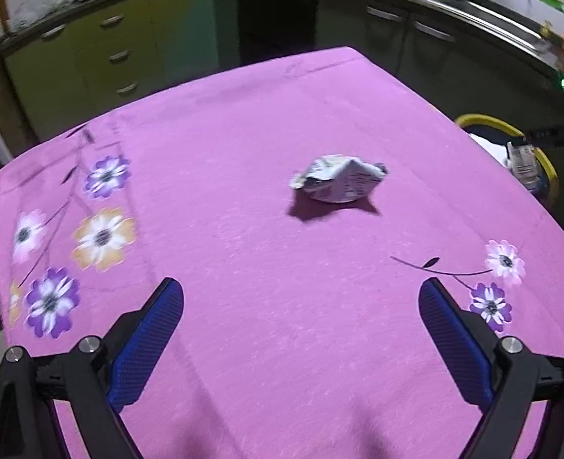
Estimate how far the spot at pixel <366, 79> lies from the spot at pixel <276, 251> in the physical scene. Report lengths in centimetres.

32.9

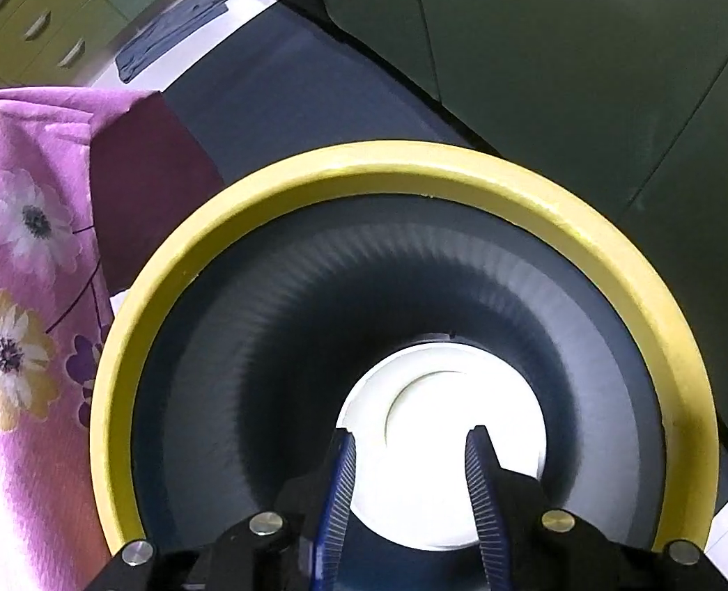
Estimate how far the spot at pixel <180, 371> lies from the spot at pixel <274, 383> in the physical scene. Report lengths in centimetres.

4.2

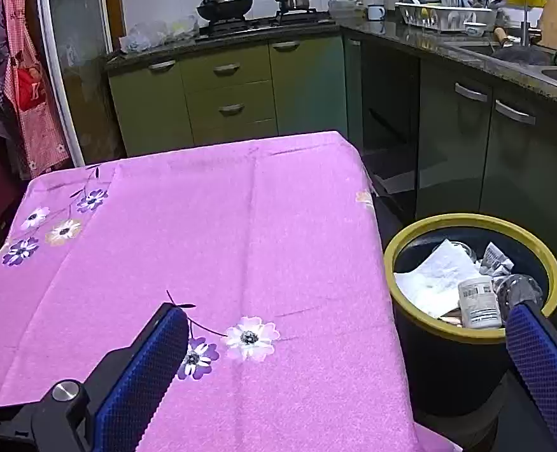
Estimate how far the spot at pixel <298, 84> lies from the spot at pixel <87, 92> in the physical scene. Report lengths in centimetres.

109.9

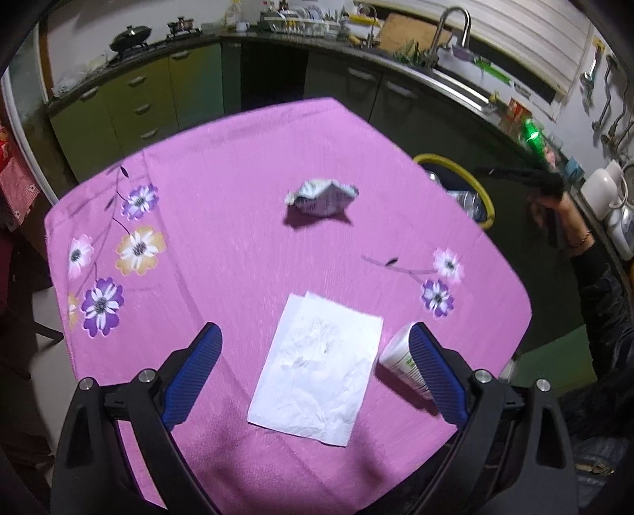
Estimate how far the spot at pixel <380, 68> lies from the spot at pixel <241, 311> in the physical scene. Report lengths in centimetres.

94.5

